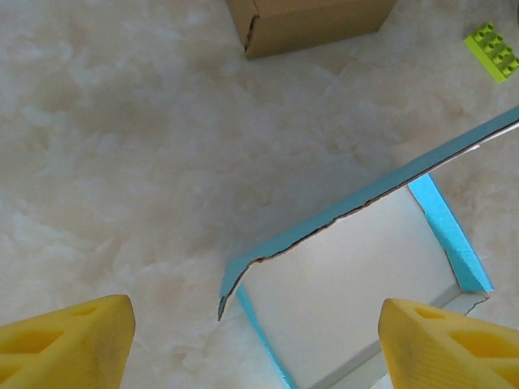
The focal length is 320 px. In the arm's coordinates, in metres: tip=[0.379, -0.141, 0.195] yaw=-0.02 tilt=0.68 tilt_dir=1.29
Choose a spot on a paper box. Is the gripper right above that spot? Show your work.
Paper box: at (310, 288)
Where the gripper would land: (211, 279)
Gap right in the picture ≈ 0.087 m
Gap up in the picture ≈ -0.007 m
Picture right, in the arm's axes = (cos(yaw), sin(yaw)) = (cos(-0.02), sin(-0.02)) = (1.000, -0.020)
Picture up, in the arm's axes = (-sin(yaw), cos(yaw)) = (0.020, 1.000)
Move = gap right × picture right + gap up × picture up = 0.087 × (1.000, -0.020) + (-0.007) × (0.020, 1.000) = (0.087, -0.009) m
Target = tip + move = (0.379, -0.141) + (0.087, -0.009) = (0.466, -0.150) m
Distance to move = √(0.087² + (-0.009)²) = 0.087 m
Lined up (within 0.02 m)? 0.087 ≥ 0.02, so no
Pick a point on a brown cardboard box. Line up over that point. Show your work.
Brown cardboard box: at (271, 26)
Where the gripper would land: (211, 279)
Gap right in the picture ≈ 0.039 m
Gap up in the picture ≈ 0.211 m
Picture right, in the arm's axes = (cos(yaw), sin(yaw)) = (cos(-0.02), sin(-0.02)) = (1.000, -0.020)
Picture up, in the arm's axes = (-sin(yaw), cos(yaw)) = (0.020, 1.000)
Move = gap right × picture right + gap up × picture up = 0.039 × (1.000, -0.020) + 0.211 × (0.020, 1.000) = (0.043, 0.210) m
Target = tip + move = (0.379, -0.141) + (0.043, 0.210) = (0.422, 0.069) m
Distance to move = √(0.043² + 0.210²) = 0.214 m
Lined up before the move (within 0.02 m)? 0.214 ≥ 0.02, so no
